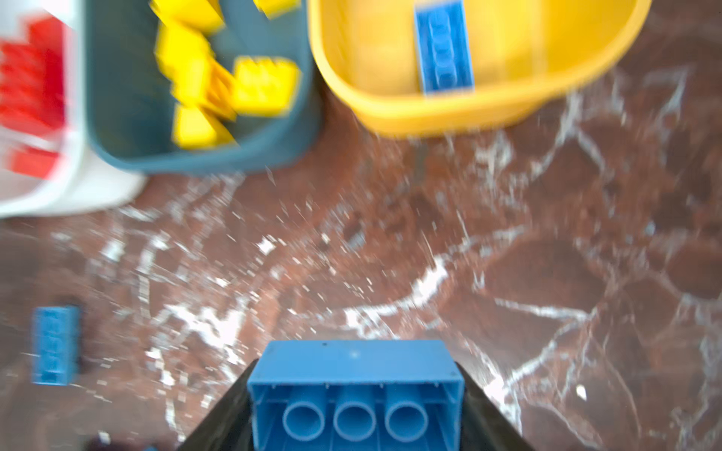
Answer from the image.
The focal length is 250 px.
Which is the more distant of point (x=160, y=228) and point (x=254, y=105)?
point (x=160, y=228)

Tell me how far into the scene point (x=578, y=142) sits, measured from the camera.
about 17.6 cm

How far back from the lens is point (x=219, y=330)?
about 21.6 cm

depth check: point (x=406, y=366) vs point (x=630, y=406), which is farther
point (x=630, y=406)

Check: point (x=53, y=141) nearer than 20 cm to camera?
no

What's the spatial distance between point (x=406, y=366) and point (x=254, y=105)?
about 20.2 cm

